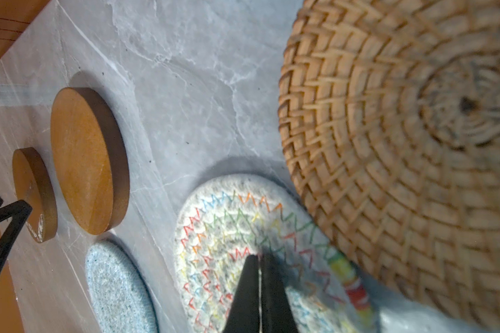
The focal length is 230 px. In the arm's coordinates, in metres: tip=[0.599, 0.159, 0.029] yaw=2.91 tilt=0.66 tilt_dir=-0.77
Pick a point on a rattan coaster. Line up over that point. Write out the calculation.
Rattan coaster: pixel (440, 110)
Where the gripper would land: (266, 260)
Error right in the picture ≈ 0.052 m
Error up in the picture ≈ 0.061 m
Picture right, in the arm's axes = (cos(yaw), sin(yaw)) = (cos(2.91), sin(2.91)) = (-0.973, 0.230)
Picture up, in the arm's axes = (-sin(yaw), cos(yaw)) = (-0.230, -0.973)
Move = error right × picture right + error up × picture up = 0.052 × (-0.973, 0.230) + 0.061 × (-0.230, -0.973) = (-0.065, -0.047) m
Goal = tip + move = (0.599, 0.159) + (-0.065, -0.047) = (0.534, 0.112) m
Distance to move = √((-0.065)² + (-0.047)²) = 0.080 m
Lined up to begin with (within 0.02 m)? 0.080 ≥ 0.02, so no
